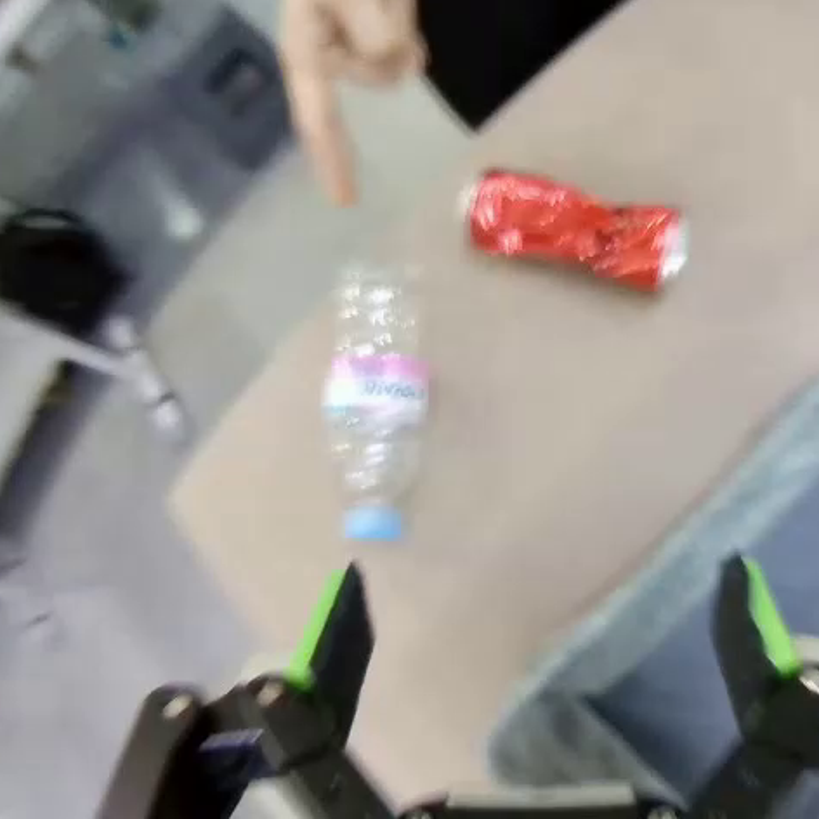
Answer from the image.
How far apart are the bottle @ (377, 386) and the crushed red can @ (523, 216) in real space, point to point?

12.6 centimeters

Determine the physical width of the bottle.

5.9 centimeters

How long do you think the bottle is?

15.9 centimeters

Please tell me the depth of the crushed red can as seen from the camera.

34.6 centimeters

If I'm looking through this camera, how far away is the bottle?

34.4 centimeters

